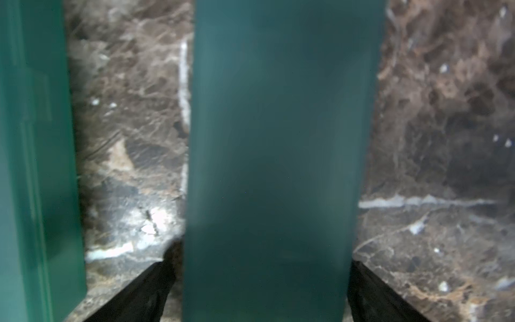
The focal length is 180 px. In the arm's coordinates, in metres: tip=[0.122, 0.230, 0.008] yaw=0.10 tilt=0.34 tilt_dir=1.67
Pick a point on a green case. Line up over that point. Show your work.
Green case: pixel (41, 253)
Where the gripper would land: (256, 263)
Error right in the picture ≈ -0.090 m
Error up in the picture ≈ 0.018 m
Picture right, in the arm's axes = (cos(yaw), sin(yaw)) = (cos(0.10), sin(0.10)) = (0.995, 0.100)
Picture up, in the arm's axes = (-sin(yaw), cos(yaw)) = (-0.100, 0.995)
Move = error right · picture right + error up · picture up = -0.090 · (0.995, 0.100) + 0.018 · (-0.100, 0.995) = (-0.091, 0.009) m
New position = tip + move = (0.122, 0.230) + (-0.091, 0.009) = (0.031, 0.239) m
Distance to move = √((-0.091)² + 0.009²) = 0.091 m
Lined up to begin with (within 0.02 m)? 0.091 ≥ 0.02, so no
